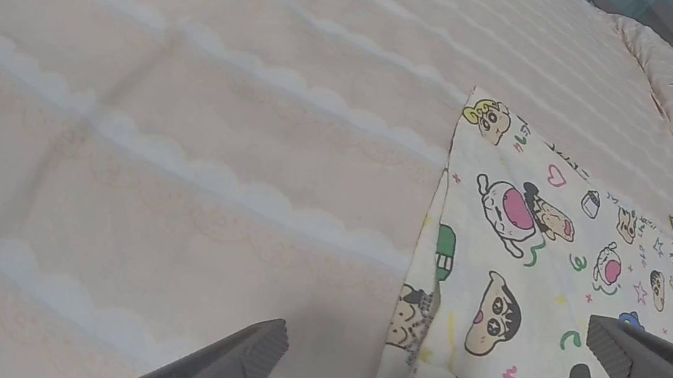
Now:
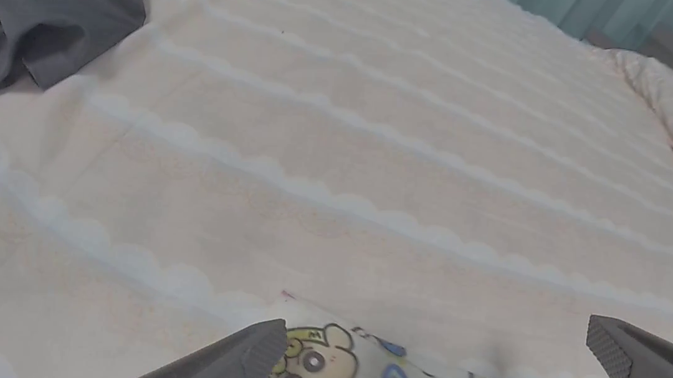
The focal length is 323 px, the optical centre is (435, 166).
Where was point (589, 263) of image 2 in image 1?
[595, 131]
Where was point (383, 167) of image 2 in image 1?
[493, 50]
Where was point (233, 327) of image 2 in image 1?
[455, 98]
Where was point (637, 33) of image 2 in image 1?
[639, 4]
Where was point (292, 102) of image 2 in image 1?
[439, 4]
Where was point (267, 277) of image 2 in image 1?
[462, 82]
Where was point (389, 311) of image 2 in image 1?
[513, 112]
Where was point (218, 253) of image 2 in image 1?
[437, 66]
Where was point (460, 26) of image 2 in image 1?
out of view
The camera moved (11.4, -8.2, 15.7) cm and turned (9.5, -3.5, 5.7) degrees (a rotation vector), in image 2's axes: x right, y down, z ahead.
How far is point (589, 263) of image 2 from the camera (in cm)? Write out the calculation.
In image 1: (595, 131)
Lens distortion: too large to triangulate
Estimated depth ≈ 24.4 cm
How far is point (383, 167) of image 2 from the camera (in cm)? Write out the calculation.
In image 1: (493, 50)
Lens distortion: small
Corrected for the turn = (493, 50) rotated by (-9.5, 3.5, -5.7) degrees = (502, 101)
Parallax in x = 502 - 383 = 119 px
Pixels from centre = 502 - 435 = 67 px
Depth = (focal length × move right - pixels from centre × move ahead) / parallax = (323 × 11.4 - 67 × 15.7) / 119 = (3682.2 - 1051.9) / 119 = 2630.3 / 119 = 22.1 cm
